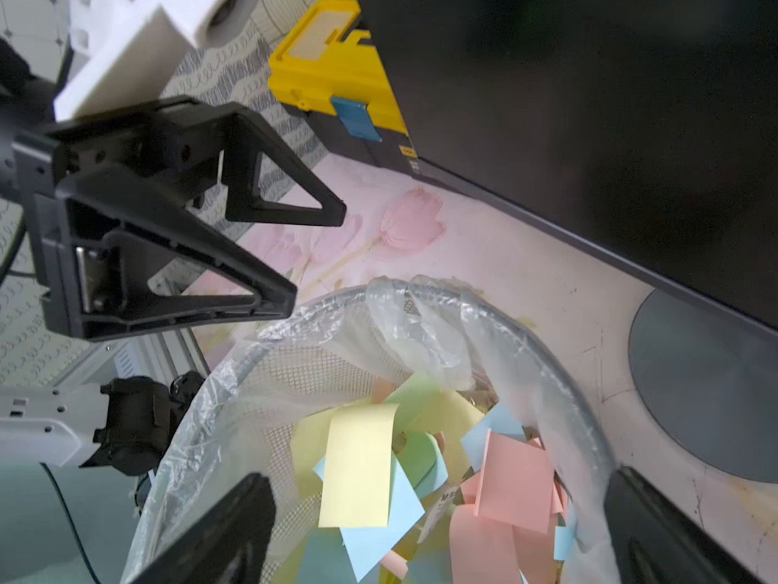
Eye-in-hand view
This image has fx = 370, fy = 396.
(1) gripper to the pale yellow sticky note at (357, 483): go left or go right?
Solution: left
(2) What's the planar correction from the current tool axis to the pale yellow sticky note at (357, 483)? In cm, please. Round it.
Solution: left by 5 cm, then down by 13 cm
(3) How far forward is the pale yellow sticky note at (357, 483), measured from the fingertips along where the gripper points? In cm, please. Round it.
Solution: 9 cm
